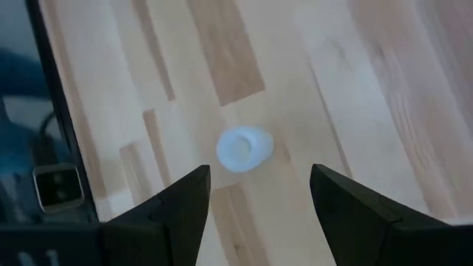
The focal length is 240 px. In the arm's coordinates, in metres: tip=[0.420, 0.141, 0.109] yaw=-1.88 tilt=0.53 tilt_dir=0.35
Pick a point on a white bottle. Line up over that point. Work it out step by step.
White bottle: pixel (245, 145)
Going straight down, the gripper lands at: (294, 161)
Gap right in the picture ≈ -0.024 m
Gap up in the picture ≈ 0.015 m
Picture right, in the arm's axes = (cos(yaw), sin(yaw)) = (cos(-1.88), sin(-1.88)) = (-0.304, -0.953)
Picture up, in the arm's axes = (-sin(yaw), cos(yaw)) = (0.953, -0.304)
Move = gap right · picture right + gap up · picture up = -0.024 · (-0.304, -0.953) + 0.015 · (0.953, -0.304) = (0.022, 0.018) m
New position = tip + move = (0.420, 0.141) + (0.022, 0.018) = (0.442, 0.159) m
Distance to move = √(0.022² + 0.018²) = 0.028 m
Already lined up (within 0.02 m)? 0.028 ≥ 0.02, so no
